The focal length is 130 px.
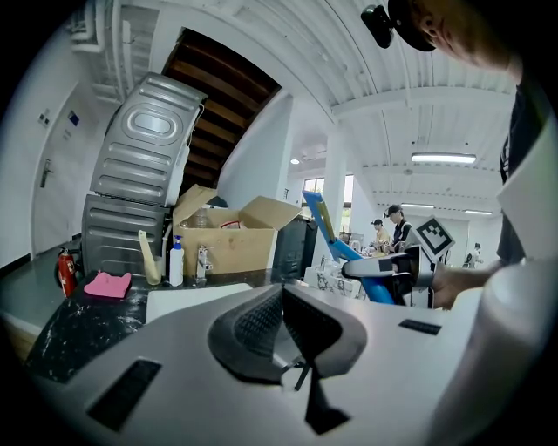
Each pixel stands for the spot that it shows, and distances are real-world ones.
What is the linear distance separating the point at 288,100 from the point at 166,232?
1.79 metres

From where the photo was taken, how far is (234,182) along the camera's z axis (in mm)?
1815

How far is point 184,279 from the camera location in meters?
0.48

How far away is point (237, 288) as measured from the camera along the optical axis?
55.2 cm

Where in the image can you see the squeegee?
[335, 238]

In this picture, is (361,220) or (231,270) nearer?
(231,270)

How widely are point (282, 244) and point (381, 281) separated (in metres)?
1.21

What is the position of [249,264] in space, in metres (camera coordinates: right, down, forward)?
(-0.173, 0.259, 0.755)

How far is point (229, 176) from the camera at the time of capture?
6.611ft

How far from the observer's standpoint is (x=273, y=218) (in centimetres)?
93.3

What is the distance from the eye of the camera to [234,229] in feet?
2.10

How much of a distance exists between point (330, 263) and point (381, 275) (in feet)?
4.42

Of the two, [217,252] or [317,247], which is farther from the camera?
[317,247]

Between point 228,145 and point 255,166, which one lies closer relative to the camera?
point 255,166

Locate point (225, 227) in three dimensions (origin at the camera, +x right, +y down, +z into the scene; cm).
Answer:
(-29.5, 3.7, 69.5)

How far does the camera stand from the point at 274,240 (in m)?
1.13

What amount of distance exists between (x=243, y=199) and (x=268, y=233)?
0.90 meters

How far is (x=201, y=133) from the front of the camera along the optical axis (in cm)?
147.7
